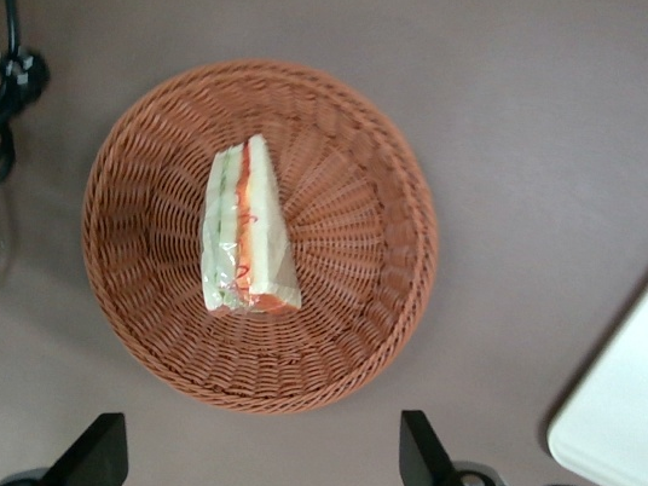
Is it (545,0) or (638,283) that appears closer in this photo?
(545,0)

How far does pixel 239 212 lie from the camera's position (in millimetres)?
343

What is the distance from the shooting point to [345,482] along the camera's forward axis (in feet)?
1.56

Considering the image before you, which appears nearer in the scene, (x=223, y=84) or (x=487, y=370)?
(x=223, y=84)

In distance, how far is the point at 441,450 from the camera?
12.2 cm

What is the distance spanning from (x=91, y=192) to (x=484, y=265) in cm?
34.1

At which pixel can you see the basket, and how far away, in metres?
(393,162), 0.356 metres

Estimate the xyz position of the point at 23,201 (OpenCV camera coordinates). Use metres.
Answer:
(-0.287, -0.040, 0.447)

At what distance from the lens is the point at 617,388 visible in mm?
426

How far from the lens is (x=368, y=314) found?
41.8cm

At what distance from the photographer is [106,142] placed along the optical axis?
14.74 inches

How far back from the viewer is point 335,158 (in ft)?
1.32

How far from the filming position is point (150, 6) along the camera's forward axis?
0.41 meters

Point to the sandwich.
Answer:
(244, 229)

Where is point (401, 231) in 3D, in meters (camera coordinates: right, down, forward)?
(0.064, -0.009, 0.387)

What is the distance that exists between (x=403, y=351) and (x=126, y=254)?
0.885 ft

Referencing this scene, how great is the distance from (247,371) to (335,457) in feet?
0.45

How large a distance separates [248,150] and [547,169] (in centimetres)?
25.2

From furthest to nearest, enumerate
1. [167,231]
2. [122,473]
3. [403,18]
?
1. [167,231]
2. [403,18]
3. [122,473]
